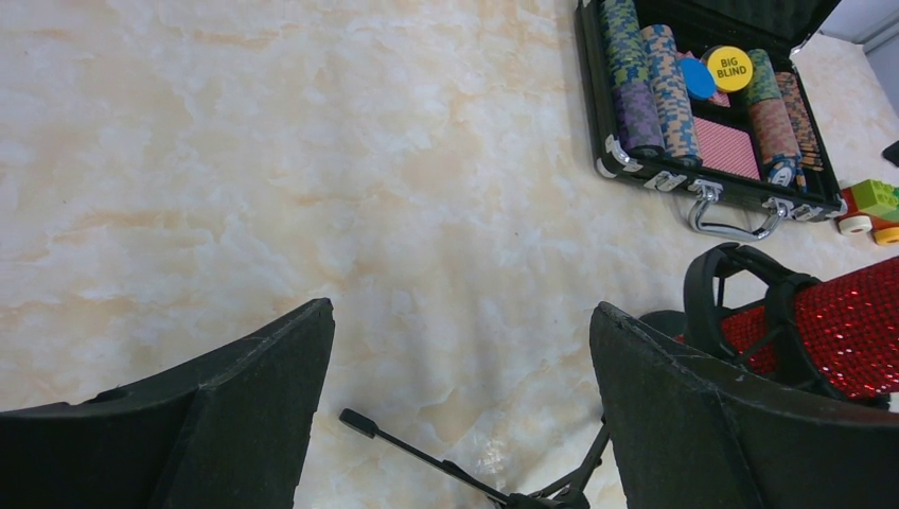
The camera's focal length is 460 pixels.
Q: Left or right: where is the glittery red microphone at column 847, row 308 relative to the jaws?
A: right
